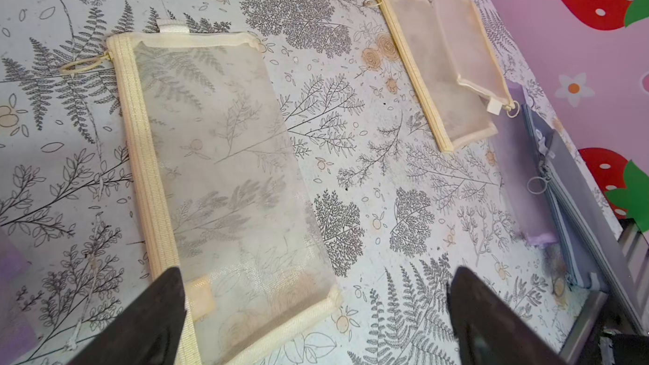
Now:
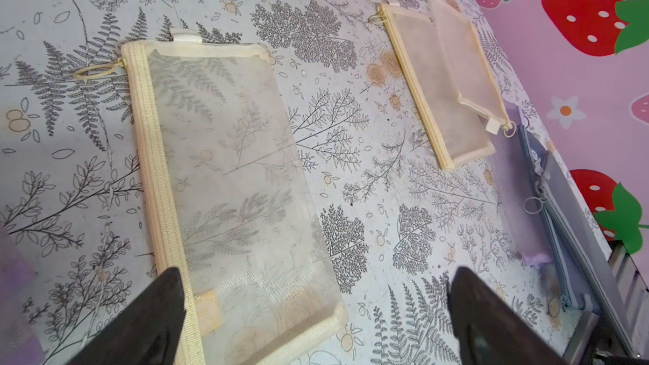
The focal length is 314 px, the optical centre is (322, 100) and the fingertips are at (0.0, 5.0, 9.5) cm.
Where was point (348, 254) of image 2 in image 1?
[343, 238]
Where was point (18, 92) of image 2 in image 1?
[6, 88]
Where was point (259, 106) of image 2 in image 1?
[250, 95]
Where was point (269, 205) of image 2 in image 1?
[261, 192]
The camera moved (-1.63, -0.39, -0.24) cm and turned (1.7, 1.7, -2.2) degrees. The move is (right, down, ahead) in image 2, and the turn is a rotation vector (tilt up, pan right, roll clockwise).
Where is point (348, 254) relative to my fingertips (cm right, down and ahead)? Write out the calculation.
Match in image 1: (343, 238)
Lens distortion: small
Corrected for the turn = (343, 238) rotated by (-1.7, -1.7, 2.2) degrees = (328, 250)
Disparity in x = 328 - 348 = -20 px
Pixels from centre = 328 - 322 = 6 px
Depth = (focal length × move right - pixels from centre × move ahead) / disparity = (314 × (-1.63) - 6 × (-0.24)) / (-20) = (-511.82 - (-1.44)) / (-20) = -510.38 / (-20) = 25.5 cm
Right of the camera ≈ 2.1 cm
Down from the camera ≈ 11.7 cm
Offset = (right, down, depth) - fingertips = (2.1, 11.7, 25.5) - (0.0, 5.0, 9.5) = (2.1, 6.7, 16.0) cm
If I closed now, would that point be between the fingertips? no
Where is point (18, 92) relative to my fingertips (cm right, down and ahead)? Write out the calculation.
Match in image 1: (6, 88)
Lens distortion: small
Corrected for the turn = (6, 88) rotated by (-1.7, -1.7, 2.2) degrees = (-12, 84)
Disparity in x = -12 - 18 = -30 px
Pixels from centre = -12 - 322 = -334 px
Depth = (focal length × move right - pixels from centre × move ahead) / disparity = (314 × (-1.63) - (-334) × (-0.24)) / (-30) = (-511.82 - 80.16) / (-30) = -591.98 / (-30) = 19.7 cm
Right of the camera = (x - centre x) × depth / focal length = (18 - 322) × 19.7 / 314 = -19.1 cm
Down from the camera = (y - centre y) × depth / focal length = (92 - 100) × 19.7 / 314 = -0.5 cm
Offset = (right, down, depth) - fingertips = (-19.1, -0.5, 19.7) - (0.0, 5.0, 9.5) = (-19.1, -5.5, 10.2) cm
If I closed now, would that point be between the fingertips? no
